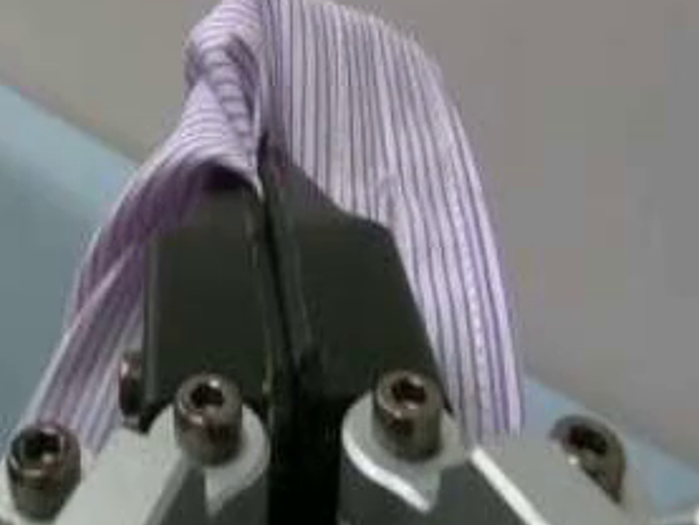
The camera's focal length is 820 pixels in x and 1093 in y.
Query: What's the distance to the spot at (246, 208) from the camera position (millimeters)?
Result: ~134 mm
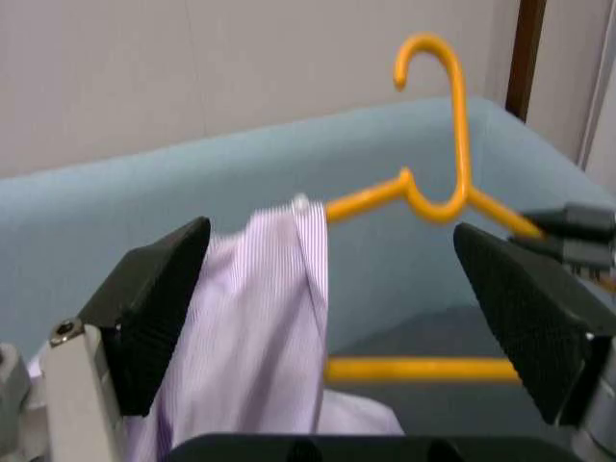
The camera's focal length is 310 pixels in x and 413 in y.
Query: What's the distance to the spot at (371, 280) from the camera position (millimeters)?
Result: ~678 mm
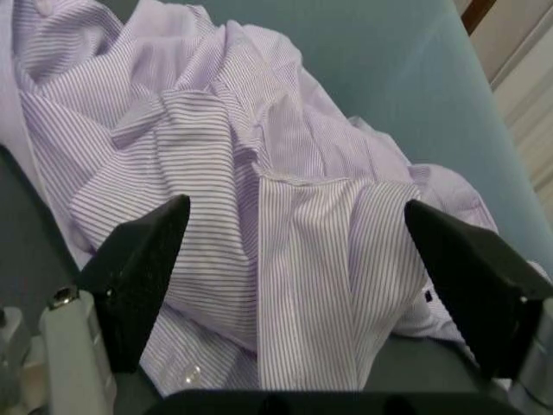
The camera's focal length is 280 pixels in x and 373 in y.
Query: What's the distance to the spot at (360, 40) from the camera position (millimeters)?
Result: ~654 mm
